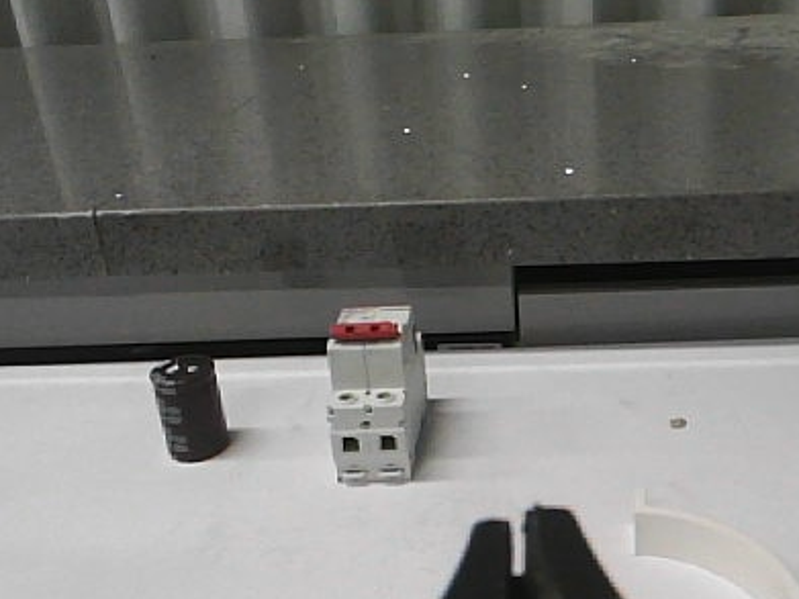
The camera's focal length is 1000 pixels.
Measure the cylinder for me, longest side. Answer in inches. Format: JSON
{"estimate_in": 2.1}
To pick up the cylinder, how wide is it across (inches)? Format: JSON
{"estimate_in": 1.1}
Please tell me the depth of the cylinder as seen from the camera. Answer in inches. Format: JSON
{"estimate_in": 19.3}
